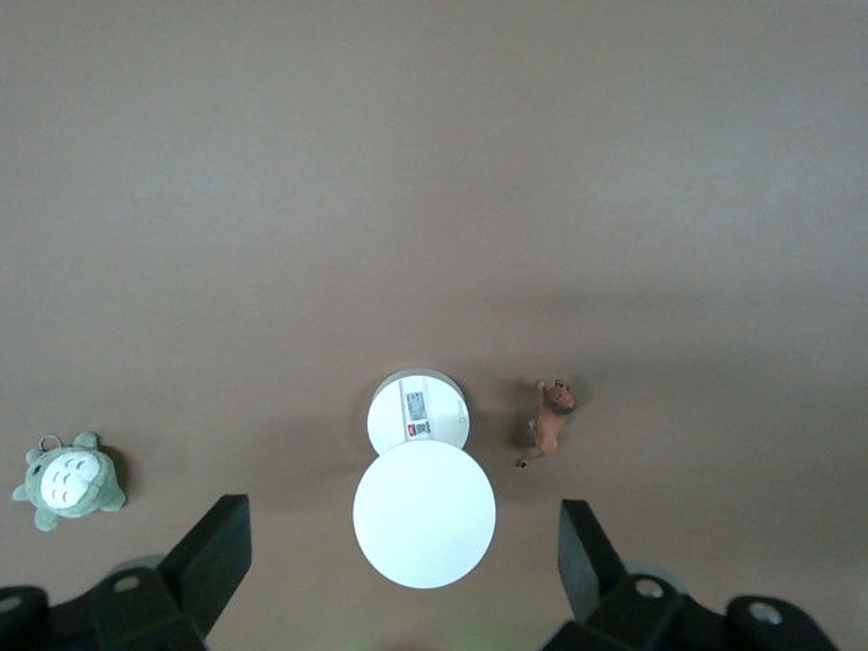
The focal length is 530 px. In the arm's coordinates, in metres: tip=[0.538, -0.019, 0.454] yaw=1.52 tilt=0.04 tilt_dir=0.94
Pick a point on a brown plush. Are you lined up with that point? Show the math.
Brown plush: at (559, 403)
Spot straight below the gripper: (415, 340)
Offset right in the picture ≈ 0.154 m
Offset up in the picture ≈ -0.064 m
Picture right, in the arm's axes = (cos(yaw), sin(yaw)) = (cos(1.52), sin(1.52)) = (0.051, 0.999)
Picture up, in the arm's axes = (-sin(yaw), cos(yaw)) = (-0.999, 0.051)
Move = offset right · picture right + offset up · picture up = 0.154 · (0.051, 0.999) + (-0.064) · (-0.999, 0.051) = (0.072, 0.151) m
Target = tip + move = (0.538, -0.019) + (0.072, 0.151) = (0.610, 0.132) m
Length of the move = √(0.072² + 0.151²) = 0.167 m
Lined up (within 0.02 m)? 0.167 ≥ 0.02, so no
